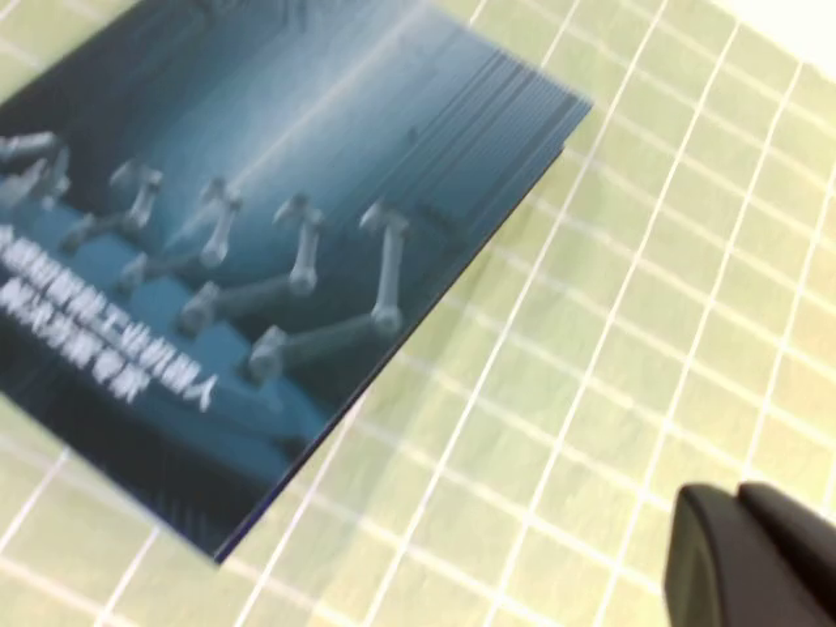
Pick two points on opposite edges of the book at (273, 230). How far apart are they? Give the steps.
Actual size ~ 21.1 cm
Endpoints: (64, 58), (406, 340)
Size in pixels = sqrt((406 - 64)**2 + (340 - 58)**2) = 443 px
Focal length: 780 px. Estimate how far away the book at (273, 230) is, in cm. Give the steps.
Depth = focal length * actual size / size in pixels = 780 * 21.1 / 443 = 37.2 cm
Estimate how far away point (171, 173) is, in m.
0.37
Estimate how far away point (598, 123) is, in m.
0.46
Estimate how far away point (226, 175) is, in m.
0.37
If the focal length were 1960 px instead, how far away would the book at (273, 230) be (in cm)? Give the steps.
Depth = focal length * actual size / size in pixels = 1960 * 21.1 / 443 = 93.4 cm
